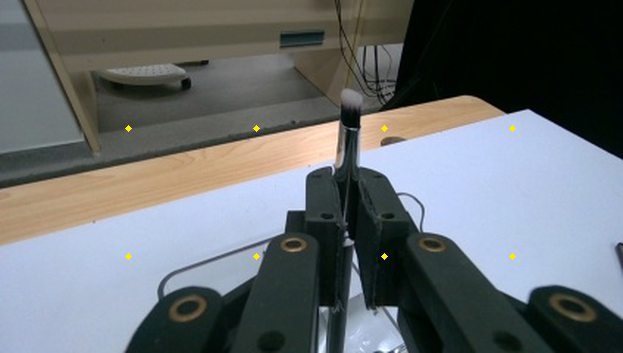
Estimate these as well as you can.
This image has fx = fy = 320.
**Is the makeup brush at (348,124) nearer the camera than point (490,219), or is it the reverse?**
makeup brush at (348,124)

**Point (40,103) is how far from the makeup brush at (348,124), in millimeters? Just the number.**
1332

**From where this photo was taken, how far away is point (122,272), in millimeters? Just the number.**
230

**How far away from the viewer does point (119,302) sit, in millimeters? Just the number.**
214

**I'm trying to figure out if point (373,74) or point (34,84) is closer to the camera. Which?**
point (34,84)

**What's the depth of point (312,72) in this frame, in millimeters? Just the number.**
1886

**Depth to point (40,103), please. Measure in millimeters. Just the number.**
1044

